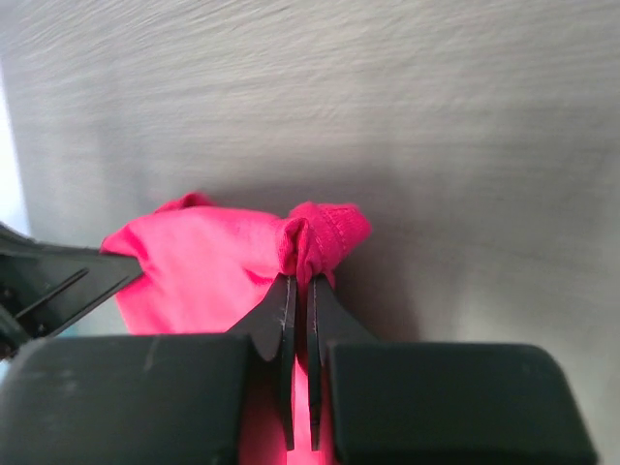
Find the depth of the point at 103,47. The point at 103,47 lies at roughly 0.311 m from the camera.
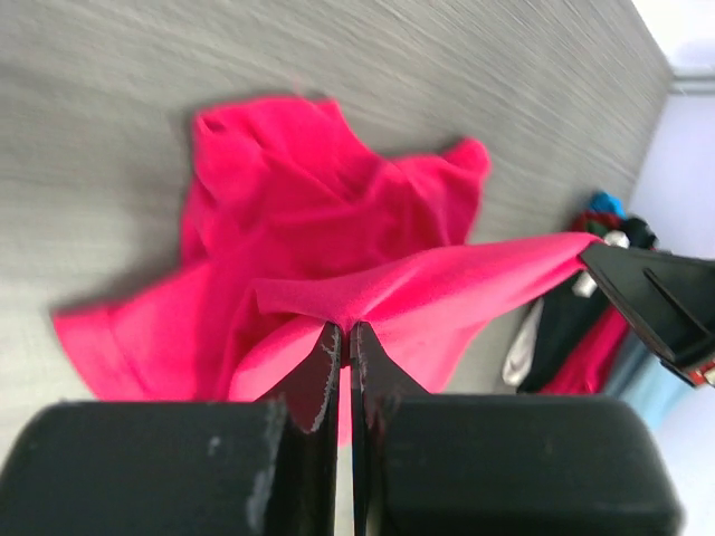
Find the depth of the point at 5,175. The point at 5,175 lies at roughly 0.160 m from the camera.
